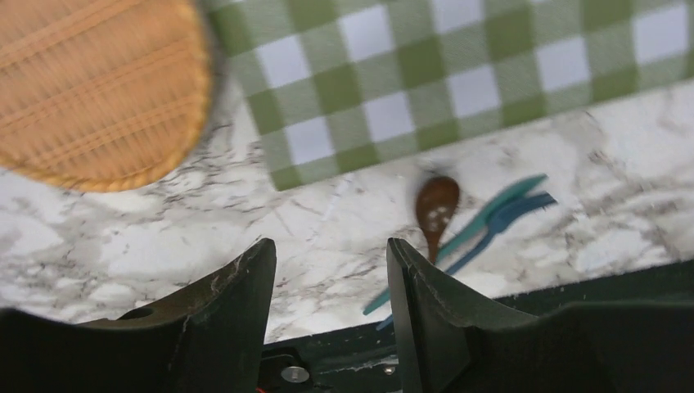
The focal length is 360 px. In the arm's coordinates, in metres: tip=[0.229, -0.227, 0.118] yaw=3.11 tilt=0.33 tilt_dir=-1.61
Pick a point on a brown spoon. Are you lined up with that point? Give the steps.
Brown spoon: pixel (439, 192)
Spot straight below the gripper: (337, 163)
Error right in the image: about 0.069 m
Error up in the image: about -0.026 m
Image right, in the arm's axes = (cos(yaw), sin(yaw)) = (cos(3.11), sin(3.11)) = (-1.000, 0.032)
Image up, in the arm's axes = (-sin(yaw), cos(yaw)) = (-0.032, -1.000)
Move = error right * image right + error up * image up = 0.069 * (-1.000, 0.032) + (-0.026) * (-0.032, -1.000) = (-0.068, 0.028) m
New position = tip + move = (0.229, -0.227) + (-0.068, 0.028) = (0.161, -0.199) m
Length of the move = sqrt((-0.068)^2 + 0.028^2) = 0.074 m
Lined up (within 0.02 m)? 0.074 >= 0.02, so no
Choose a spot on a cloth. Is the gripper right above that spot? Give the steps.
Cloth: pixel (379, 78)
Spot straight below the gripper: (337, 163)
Error right in the image: about 0.026 m
Error up in the image: about 0.048 m
Image right, in the arm's axes = (cos(yaw), sin(yaw)) = (cos(3.11), sin(3.11)) = (-1.000, 0.032)
Image up, in the arm's axes = (-sin(yaw), cos(yaw)) = (-0.032, -1.000)
Move = error right * image right + error up * image up = 0.026 * (-1.000, 0.032) + 0.048 * (-0.032, -1.000) = (-0.028, -0.047) m
New position = tip + move = (0.229, -0.227) + (-0.028, -0.047) = (0.201, -0.274) m
Length of the move = sqrt((-0.028)^2 + (-0.047)^2) = 0.055 m
Lined up (within 0.02 m)? 0.055 >= 0.02, so no
